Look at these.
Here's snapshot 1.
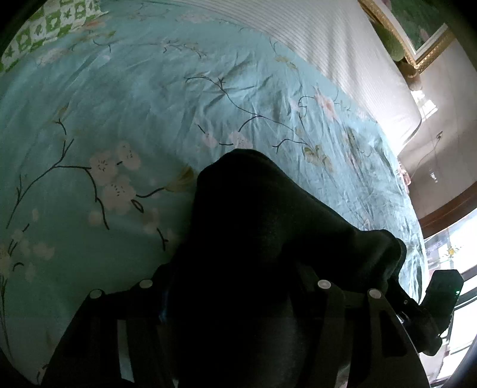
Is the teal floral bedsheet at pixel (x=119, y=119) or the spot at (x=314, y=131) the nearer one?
teal floral bedsheet at pixel (x=119, y=119)

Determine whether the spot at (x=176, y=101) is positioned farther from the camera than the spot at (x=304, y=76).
no

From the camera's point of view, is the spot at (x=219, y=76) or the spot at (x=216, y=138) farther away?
spot at (x=219, y=76)

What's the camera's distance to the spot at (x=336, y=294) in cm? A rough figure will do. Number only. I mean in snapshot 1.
6

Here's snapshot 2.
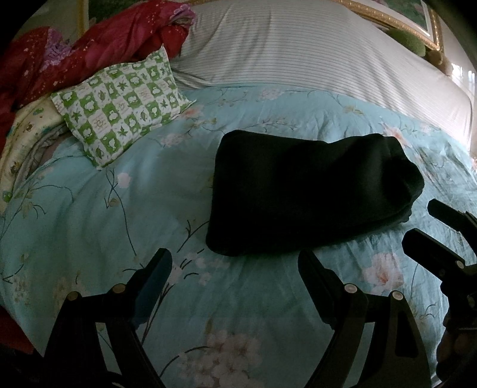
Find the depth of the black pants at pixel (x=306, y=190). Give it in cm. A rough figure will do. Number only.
18

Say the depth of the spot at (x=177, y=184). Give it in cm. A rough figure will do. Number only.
27

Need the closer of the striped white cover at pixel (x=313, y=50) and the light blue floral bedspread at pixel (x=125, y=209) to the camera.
light blue floral bedspread

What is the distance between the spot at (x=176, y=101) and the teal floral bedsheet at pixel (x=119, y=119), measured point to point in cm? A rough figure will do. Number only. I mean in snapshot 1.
7

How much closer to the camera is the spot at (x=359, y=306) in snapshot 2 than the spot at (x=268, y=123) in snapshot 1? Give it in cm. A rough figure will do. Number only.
17

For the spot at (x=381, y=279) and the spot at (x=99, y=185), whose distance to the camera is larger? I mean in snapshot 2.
spot at (x=99, y=185)

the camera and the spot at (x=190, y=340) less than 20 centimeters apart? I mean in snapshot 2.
yes

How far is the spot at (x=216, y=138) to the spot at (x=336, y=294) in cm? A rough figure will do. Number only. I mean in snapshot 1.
16

